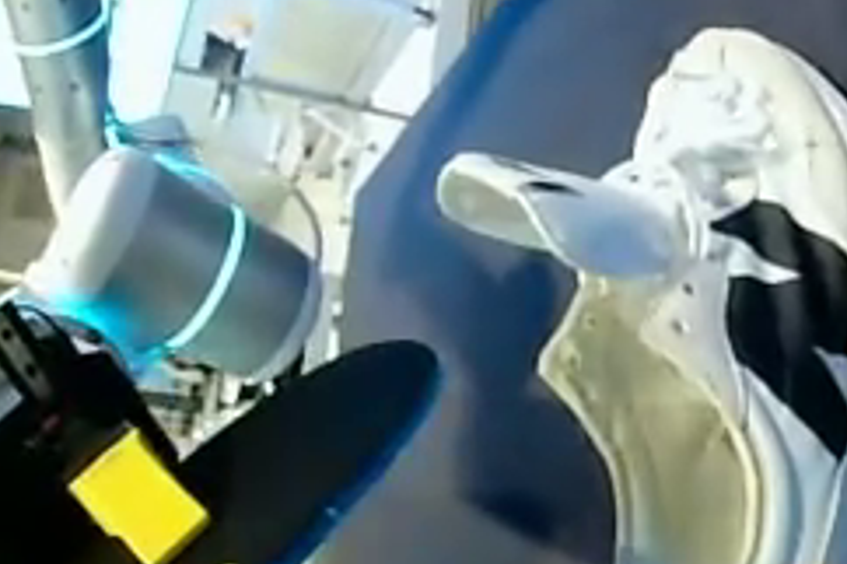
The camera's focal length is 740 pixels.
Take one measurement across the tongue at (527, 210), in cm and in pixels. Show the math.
True span: about 8.7 cm
Edges: (440, 189), (681, 249)
Apparent span = sqrt((681 - 440)^2 + (249 - 189)^2) = 248 px
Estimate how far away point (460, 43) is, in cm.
314.4
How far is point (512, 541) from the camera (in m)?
0.52
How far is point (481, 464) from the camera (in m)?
0.59
